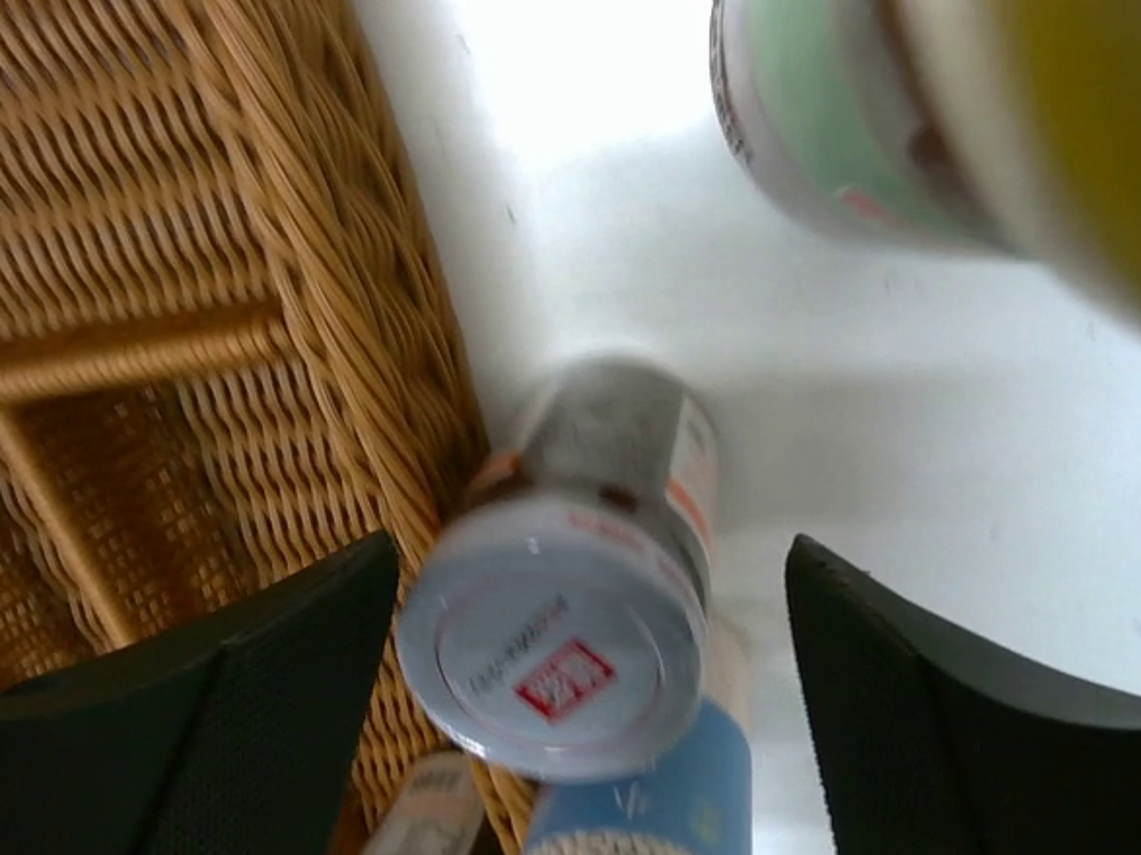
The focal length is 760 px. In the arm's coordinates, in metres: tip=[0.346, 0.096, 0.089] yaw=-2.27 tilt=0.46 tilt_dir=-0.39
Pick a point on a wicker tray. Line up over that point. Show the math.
Wicker tray: at (201, 206)
Spot straight below the gripper: (590, 546)
Offset right in the image ≈ -0.122 m
Offset up in the image ≈ 0.052 m
Image right, in the arm's axes = (cos(yaw), sin(yaw)) = (cos(-2.27), sin(-2.27)) = (-0.644, -0.765)
Image up, in the arm's axes = (-sin(yaw), cos(yaw)) = (0.765, -0.644)
Move = offset right * image right + offset up * image up = -0.122 * (-0.644, -0.765) + 0.052 * (0.765, -0.644) = (0.118, 0.060) m
Target = tip + move = (0.346, 0.096) + (0.118, 0.060) = (0.464, 0.156) m
Length of the move = sqrt(0.118^2 + 0.060^2) = 0.132 m
Lined up to begin with (within 0.02 m)? 0.132 >= 0.02, so no
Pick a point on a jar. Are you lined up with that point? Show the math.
Jar: at (551, 626)
Spot straight below the gripper: (590, 546)
Offset right in the image ≈ -0.005 m
Offset up in the image ≈ -0.009 m
Image right, in the arm's axes = (cos(yaw), sin(yaw)) = (cos(-2.27), sin(-2.27)) = (-0.644, -0.765)
Image up, in the arm's axes = (-sin(yaw), cos(yaw)) = (0.765, -0.644)
Move = offset right * image right + offset up * image up = -0.005 * (-0.644, -0.765) + (-0.009) * (0.765, -0.644) = (-0.004, 0.010) m
Target = tip + move = (0.346, 0.096) + (-0.004, 0.010) = (0.342, 0.106) m
Length of the move = sqrt((-0.004)^2 + 0.010^2) = 0.011 m
Lined up (within 0.02 m)? 0.011 < 0.02, so yes
